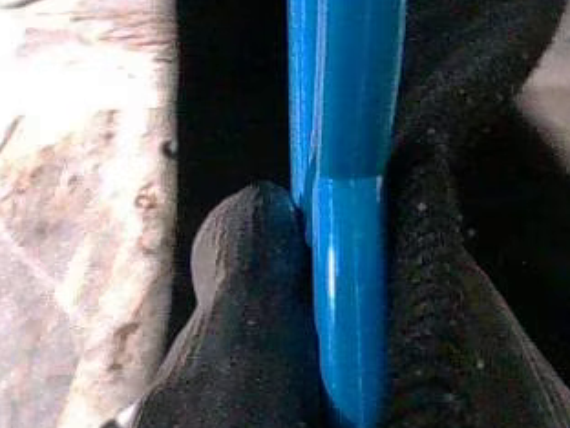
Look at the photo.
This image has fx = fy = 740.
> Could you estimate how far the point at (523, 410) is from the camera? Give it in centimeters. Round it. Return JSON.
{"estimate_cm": 6}
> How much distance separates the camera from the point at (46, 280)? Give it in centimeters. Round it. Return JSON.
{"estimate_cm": 109}
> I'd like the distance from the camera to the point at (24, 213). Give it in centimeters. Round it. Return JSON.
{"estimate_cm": 120}
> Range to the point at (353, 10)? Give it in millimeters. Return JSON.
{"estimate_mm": 62}
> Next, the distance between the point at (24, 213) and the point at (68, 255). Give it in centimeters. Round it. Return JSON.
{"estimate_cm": 13}
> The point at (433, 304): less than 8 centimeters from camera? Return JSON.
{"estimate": true}
